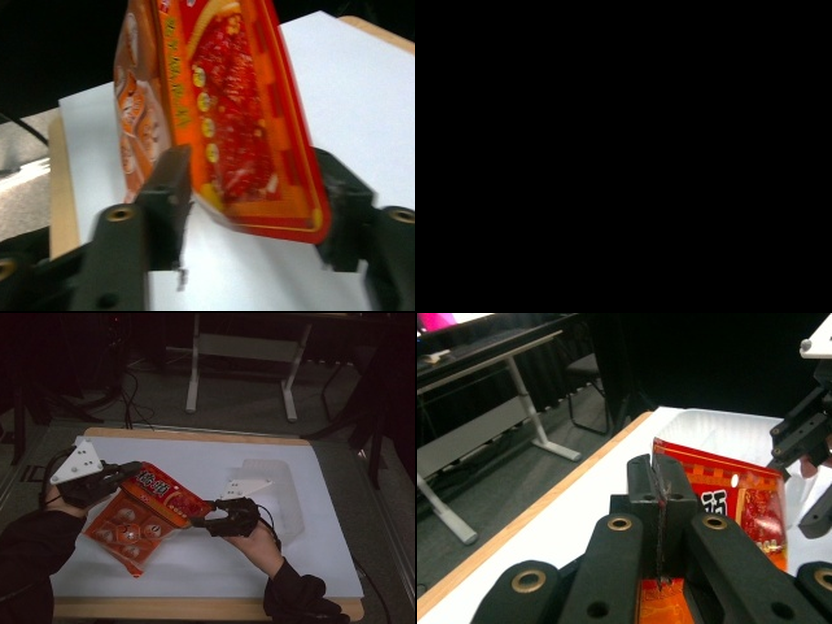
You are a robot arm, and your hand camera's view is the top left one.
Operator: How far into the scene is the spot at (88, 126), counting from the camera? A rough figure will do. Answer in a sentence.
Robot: The spot at (88, 126) sits about 40cm away.
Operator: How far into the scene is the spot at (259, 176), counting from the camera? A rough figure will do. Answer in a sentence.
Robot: The spot at (259, 176) sits about 11cm away.
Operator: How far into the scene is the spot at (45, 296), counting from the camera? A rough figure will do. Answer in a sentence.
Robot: The spot at (45, 296) sits about 7cm away.
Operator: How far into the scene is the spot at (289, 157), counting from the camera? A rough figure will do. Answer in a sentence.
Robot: The spot at (289, 157) sits about 9cm away.
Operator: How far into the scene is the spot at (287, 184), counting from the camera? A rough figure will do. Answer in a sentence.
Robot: The spot at (287, 184) sits about 9cm away.
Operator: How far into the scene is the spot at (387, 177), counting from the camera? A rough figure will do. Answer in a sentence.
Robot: The spot at (387, 177) sits about 28cm away.
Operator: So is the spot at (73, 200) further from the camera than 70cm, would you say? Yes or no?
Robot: No
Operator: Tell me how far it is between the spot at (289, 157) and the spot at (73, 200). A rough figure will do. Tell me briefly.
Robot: Looks like 30cm.
